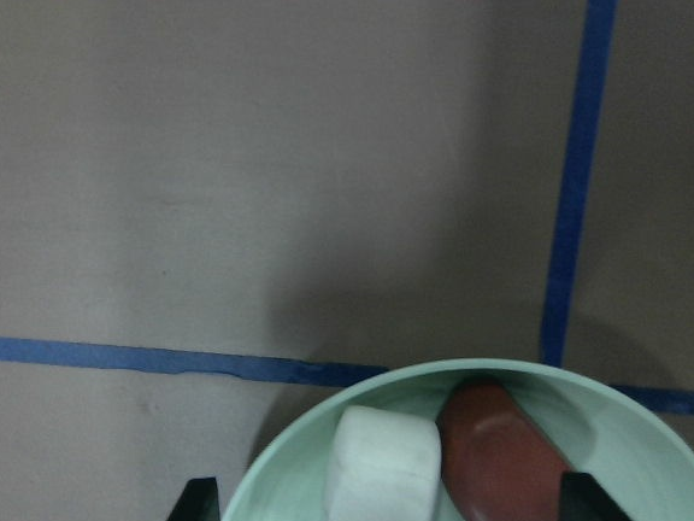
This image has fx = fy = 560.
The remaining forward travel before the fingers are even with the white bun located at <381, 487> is 0.020 m.
